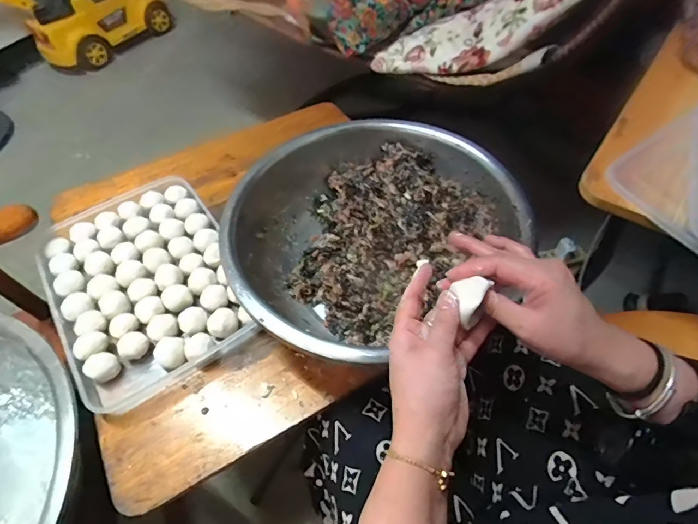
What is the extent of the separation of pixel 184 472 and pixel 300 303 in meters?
0.251

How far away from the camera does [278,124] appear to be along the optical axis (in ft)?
2.894

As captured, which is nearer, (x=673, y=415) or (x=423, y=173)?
(x=673, y=415)

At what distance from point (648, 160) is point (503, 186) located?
160mm

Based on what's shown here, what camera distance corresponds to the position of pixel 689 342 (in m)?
0.519

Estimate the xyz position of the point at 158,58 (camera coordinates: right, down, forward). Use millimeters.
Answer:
(-940, -1001, 2089)

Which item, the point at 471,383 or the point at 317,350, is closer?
the point at 317,350

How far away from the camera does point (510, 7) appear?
0.736 metres

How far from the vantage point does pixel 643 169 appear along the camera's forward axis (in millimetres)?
476

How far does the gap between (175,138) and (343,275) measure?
157.1cm

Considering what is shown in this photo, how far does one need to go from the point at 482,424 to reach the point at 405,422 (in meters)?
0.297

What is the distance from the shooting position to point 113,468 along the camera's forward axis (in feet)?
1.637

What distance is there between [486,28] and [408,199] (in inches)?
16.47

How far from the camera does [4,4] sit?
1.815 meters

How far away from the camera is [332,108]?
894 mm

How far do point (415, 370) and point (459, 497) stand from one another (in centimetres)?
26.1

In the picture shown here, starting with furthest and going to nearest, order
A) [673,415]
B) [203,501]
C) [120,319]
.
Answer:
[203,501] > [120,319] > [673,415]

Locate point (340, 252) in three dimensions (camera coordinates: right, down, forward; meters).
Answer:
(-0.013, -0.014, 0.625)

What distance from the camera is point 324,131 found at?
2.111 feet

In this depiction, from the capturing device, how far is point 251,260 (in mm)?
580

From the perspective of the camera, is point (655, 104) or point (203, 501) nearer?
point (655, 104)

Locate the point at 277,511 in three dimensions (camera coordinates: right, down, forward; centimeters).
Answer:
(-15.5, 53.9, 91.6)

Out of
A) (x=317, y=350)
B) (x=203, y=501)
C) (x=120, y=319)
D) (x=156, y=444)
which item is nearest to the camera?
(x=317, y=350)
